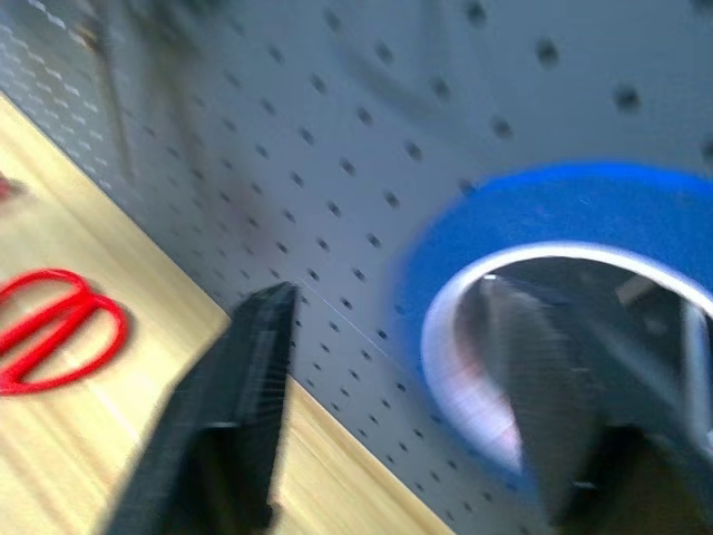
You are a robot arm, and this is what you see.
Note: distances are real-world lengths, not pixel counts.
The direct distance between point (416, 88) and point (520, 289) works out to 8 cm.
In this photo, of point (520, 289) and point (455, 184), the more distant one is point (455, 184).
Of point (222, 21) and point (568, 208), the more remote from the camera is point (222, 21).
Along the camera's viewing axis, point (18, 237) is 33 cm out.
Point (110, 458) has a depth from the camera of 25 cm.
A string stretched from point (110, 458) to point (568, 208) would measure 26 cm.
Point (416, 88) appears at a camera distance of 14 cm.
